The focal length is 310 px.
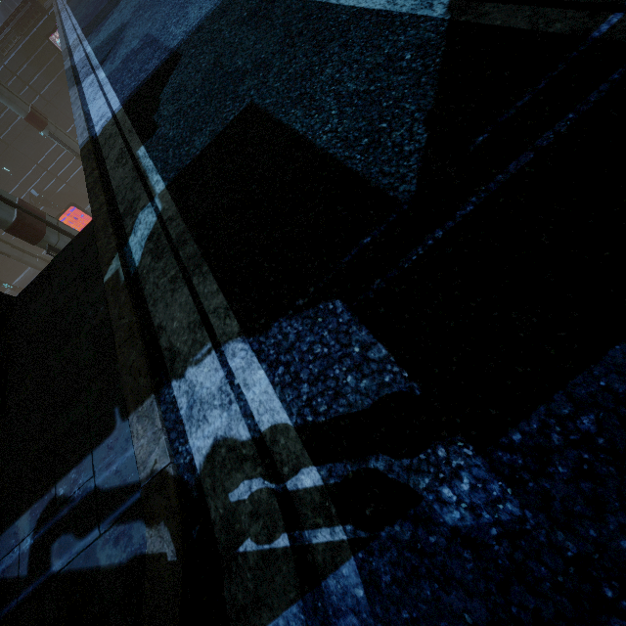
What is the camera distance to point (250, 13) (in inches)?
178

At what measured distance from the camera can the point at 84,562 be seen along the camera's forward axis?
203cm

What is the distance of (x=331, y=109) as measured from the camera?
2736 millimetres

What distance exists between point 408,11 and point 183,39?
4.69 metres

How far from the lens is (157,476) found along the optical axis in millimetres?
2002

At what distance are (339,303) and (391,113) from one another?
157 cm

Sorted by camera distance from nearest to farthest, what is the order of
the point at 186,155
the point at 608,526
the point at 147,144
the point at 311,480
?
the point at 608,526 < the point at 311,480 < the point at 186,155 < the point at 147,144

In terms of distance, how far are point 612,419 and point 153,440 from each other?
2.47 metres

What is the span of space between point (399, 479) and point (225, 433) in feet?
3.49

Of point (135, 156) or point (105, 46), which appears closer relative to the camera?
point (135, 156)

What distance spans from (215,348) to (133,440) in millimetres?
874

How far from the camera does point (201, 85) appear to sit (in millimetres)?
4301

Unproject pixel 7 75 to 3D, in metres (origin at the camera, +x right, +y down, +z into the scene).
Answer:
(-27.88, -21.63, 28.55)

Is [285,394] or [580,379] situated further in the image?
[285,394]

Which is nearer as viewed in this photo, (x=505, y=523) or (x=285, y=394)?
(x=505, y=523)

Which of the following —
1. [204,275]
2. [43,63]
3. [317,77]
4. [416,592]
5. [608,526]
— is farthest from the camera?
[43,63]

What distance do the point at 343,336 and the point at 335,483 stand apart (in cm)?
75

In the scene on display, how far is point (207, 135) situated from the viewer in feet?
11.9

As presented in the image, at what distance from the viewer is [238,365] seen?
2.09 m

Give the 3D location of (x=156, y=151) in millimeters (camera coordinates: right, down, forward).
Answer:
(-2056, -2133, 4125)

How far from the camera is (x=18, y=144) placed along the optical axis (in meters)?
32.0

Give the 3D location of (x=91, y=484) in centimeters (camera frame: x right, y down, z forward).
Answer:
(-161, 125, 228)

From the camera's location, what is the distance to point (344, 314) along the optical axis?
1.87 metres
